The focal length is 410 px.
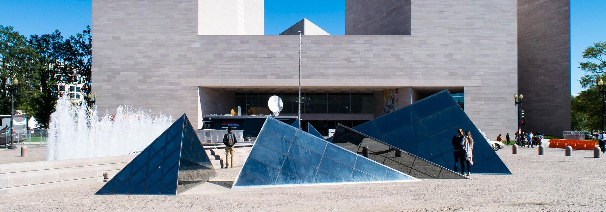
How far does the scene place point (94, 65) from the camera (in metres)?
37.1

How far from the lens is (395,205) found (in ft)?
25.6

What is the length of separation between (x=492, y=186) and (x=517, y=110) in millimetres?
31758

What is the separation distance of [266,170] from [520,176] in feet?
25.3

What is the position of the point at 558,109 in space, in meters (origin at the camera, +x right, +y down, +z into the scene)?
(24.79, 0.31, 40.19)

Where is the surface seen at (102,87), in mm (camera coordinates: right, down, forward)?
(-17984, -1699, 37219)

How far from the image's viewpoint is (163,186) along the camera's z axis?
913cm

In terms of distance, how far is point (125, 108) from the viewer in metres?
36.7

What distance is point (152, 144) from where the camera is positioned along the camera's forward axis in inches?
385

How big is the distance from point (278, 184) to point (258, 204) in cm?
222

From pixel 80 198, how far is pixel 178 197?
2017 millimetres

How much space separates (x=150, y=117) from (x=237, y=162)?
21.8 meters

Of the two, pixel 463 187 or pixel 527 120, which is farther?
pixel 527 120

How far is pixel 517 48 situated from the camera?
4469 cm

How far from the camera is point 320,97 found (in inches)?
1876

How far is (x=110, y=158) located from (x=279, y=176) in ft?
17.9

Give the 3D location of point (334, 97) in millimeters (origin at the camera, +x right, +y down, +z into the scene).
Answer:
(3638, -992, 47656)

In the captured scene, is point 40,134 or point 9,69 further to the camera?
point 9,69

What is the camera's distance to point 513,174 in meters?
12.8

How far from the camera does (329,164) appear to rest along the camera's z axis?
10.8 m

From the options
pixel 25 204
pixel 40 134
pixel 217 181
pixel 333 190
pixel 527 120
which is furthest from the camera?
pixel 527 120

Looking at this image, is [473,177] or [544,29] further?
[544,29]

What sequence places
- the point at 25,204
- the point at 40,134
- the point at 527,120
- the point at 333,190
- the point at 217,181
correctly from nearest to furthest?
the point at 25,204 → the point at 333,190 → the point at 217,181 → the point at 40,134 → the point at 527,120
